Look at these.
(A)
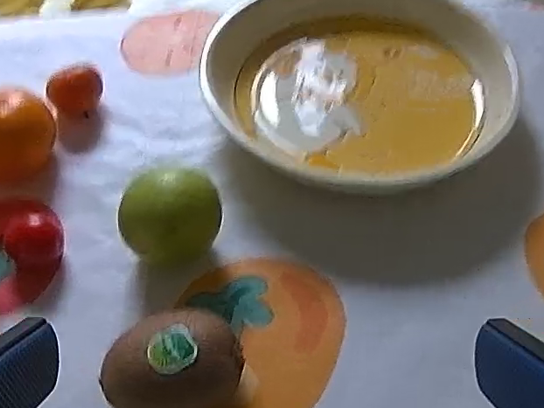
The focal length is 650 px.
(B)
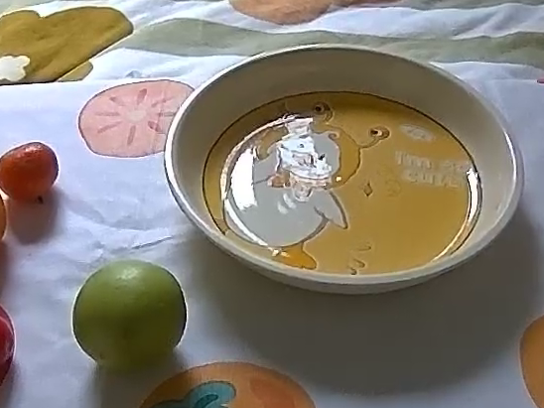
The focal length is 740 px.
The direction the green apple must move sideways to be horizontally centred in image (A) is right.
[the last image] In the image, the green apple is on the left.
